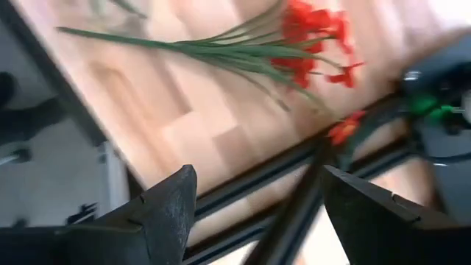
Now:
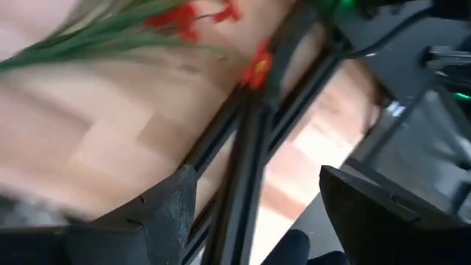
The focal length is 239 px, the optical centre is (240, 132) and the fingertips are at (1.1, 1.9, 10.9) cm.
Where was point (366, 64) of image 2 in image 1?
[432, 171]
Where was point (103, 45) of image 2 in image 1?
[233, 61]
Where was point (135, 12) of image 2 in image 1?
[270, 49]
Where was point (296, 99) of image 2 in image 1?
[360, 169]
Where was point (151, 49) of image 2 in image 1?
[263, 78]
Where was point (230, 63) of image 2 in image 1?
[318, 116]
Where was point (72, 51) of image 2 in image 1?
[210, 55]
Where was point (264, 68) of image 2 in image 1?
[350, 131]
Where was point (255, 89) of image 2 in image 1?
[335, 144]
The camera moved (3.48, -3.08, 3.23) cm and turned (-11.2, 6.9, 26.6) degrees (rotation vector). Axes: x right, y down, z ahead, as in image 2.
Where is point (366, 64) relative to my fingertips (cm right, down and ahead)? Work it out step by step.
In image 1: (432, 171)
Lens distortion: small
Without the rotation = (432, 171) rotated by (11.2, -6.9, -26.6) degrees = (380, 46)
Shift in y = 46 − 64 = -18 px
Pixels from centre = 46 − 132 = -86 px
Depth = (focal length × move down − pixels from centre × move ahead) ÷ shift = (239 × (-3.08) − (-86) × 3.23) ÷ (-18) = (-736.12 − (-277.78)) ÷ (-18) = -458.34 ÷ (-18) = 25.5 cm
Right of the camera ≈ 13.7 cm
Down from the camera ≈ -7.4 cm
From the fingertips = (right, down, depth) − fingertips = (13.7, -7.4, 25.5) − (1.1, 1.9, 10.9) = (12.6, -9.3, 14.6) cm
Between the fingers? no
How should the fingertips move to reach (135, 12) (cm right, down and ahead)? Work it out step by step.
In image 1: (270, 49)
Lens distortion: small
Without the rotation = (270, 49) rotated by (11.2, -6.9, -26.6) degrees = (188, -5)
Shift in x = 188 − 135 = 53 px
Pixels from centre = 188 − 240 = -52 px
Depth = (focal length × move right − pixels from centre × move ahead) ÷ shift = (239 × 3.48 − (-52) × 3.23) ÷ 53 = (831.72 − (-167.96)) ÷ 53 = 999.68 ÷ 53 = 18.9 cm
Right of the camera ≈ -8.4 cm
Down from the camera ≈ -9.7 cm
From the fingertips = (right, down, depth) − fingertips = (-8.4, -9.7, 18.9) − (1.1, 1.9, 10.9) = (-9.5, -11.6, 8.0) cm
Between the fingers? no
